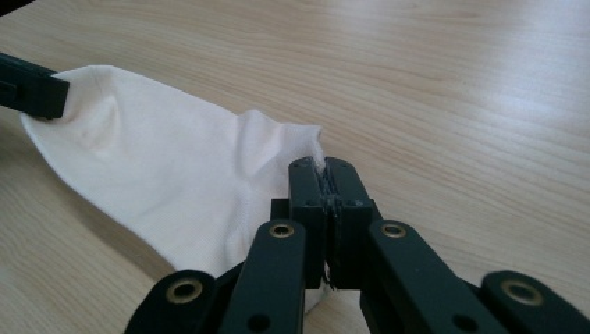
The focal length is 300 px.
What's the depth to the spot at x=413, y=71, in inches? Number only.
8.3

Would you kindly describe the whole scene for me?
A black gripper with brass-coloured rings at its joints reaches in from the bottom and pinches one end of a pale piece of fabric that looks like a sock. Another black gripper-like part at the left edge holds the other end. Beneath them is a light surface with a wood-grain pattern, with a soft shine towards the upper right.

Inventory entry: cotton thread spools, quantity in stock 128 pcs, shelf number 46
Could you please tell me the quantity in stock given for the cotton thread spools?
128 pcs

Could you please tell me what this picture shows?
It shows a pale, sock-like piece of fabric held by black gripper jaws above a light wood-grain surface.

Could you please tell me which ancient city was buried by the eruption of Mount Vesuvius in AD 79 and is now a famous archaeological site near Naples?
The city was Pompeii.

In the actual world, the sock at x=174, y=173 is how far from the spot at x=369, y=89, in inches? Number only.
5.3

